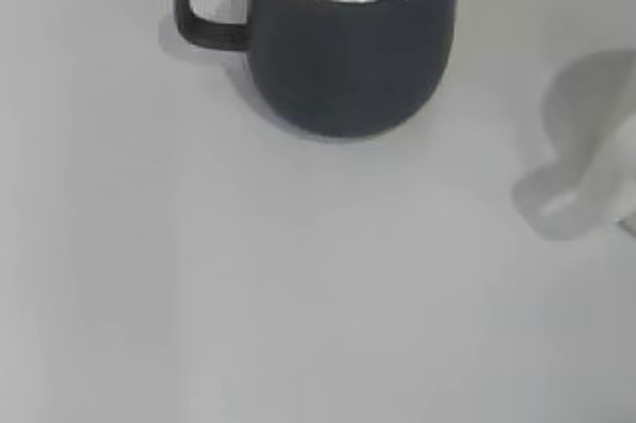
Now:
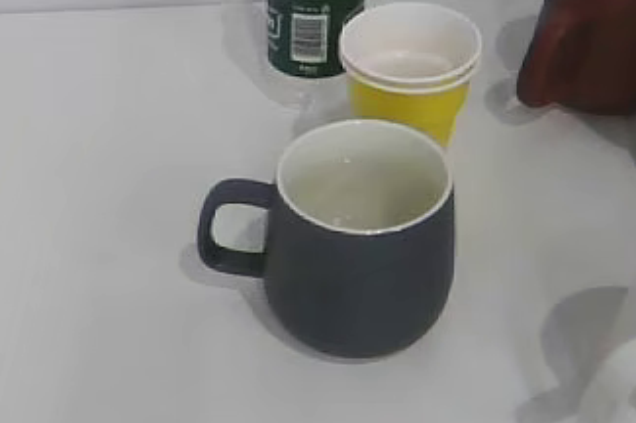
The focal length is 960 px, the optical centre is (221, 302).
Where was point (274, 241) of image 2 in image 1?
[259, 12]
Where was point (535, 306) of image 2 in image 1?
[536, 74]
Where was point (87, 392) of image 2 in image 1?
[67, 182]
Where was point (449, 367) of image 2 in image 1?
[444, 143]
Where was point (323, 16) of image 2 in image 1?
out of view
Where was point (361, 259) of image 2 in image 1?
[354, 30]
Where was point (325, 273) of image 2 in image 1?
[315, 47]
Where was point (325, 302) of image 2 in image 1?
[315, 79]
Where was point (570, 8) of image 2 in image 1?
out of view
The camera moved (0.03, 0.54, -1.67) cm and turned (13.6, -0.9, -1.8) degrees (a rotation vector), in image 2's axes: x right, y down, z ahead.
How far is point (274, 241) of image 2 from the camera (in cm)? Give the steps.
Match in image 1: (259, 12)
Lens distortion: small
Without the rotation = (259, 12) rotated by (-13.6, 0.9, 1.8) degrees = (278, 250)
Shift in y = 250 - 241 = 9 px, too small to triangulate
Estimated depth ≈ 42.8 cm
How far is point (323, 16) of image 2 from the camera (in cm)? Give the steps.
Match in image 1: out of view, so can't triangulate
Estimated depth ≈ 54.3 cm
